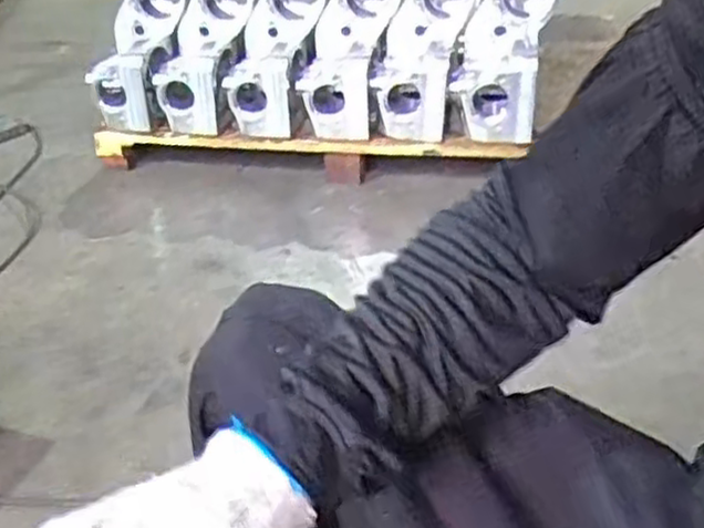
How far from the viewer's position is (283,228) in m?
1.673

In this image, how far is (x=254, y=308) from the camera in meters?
0.540

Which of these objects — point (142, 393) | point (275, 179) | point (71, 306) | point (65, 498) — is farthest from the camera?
point (275, 179)

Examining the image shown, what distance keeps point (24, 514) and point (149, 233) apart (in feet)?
2.420

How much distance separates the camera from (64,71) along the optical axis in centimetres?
262.8

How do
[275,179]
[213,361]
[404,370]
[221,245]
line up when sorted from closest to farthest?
[404,370], [213,361], [221,245], [275,179]

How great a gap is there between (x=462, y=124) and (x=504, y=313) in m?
1.365

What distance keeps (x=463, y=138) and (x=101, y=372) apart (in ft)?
2.895

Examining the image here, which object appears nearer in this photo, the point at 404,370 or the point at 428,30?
the point at 404,370

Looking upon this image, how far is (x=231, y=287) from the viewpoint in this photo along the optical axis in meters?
1.515

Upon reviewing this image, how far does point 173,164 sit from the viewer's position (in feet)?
6.162

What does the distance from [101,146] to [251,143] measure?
361 mm

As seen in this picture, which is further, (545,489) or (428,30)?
(428,30)

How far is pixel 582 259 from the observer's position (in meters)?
0.382

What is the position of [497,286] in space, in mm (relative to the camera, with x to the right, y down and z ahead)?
(68, 11, 391)

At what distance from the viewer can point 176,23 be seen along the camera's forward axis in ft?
5.959

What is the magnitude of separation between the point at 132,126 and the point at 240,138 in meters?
0.266

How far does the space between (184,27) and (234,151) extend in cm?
29.2

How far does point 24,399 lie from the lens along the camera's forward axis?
1.209m

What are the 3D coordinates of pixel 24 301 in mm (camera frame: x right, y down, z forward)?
(-594, 67, 1433)

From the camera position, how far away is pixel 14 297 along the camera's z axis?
4.722 ft

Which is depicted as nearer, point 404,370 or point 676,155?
point 676,155

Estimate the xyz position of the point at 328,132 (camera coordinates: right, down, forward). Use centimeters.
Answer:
(-5.3, -28.2, 177.2)
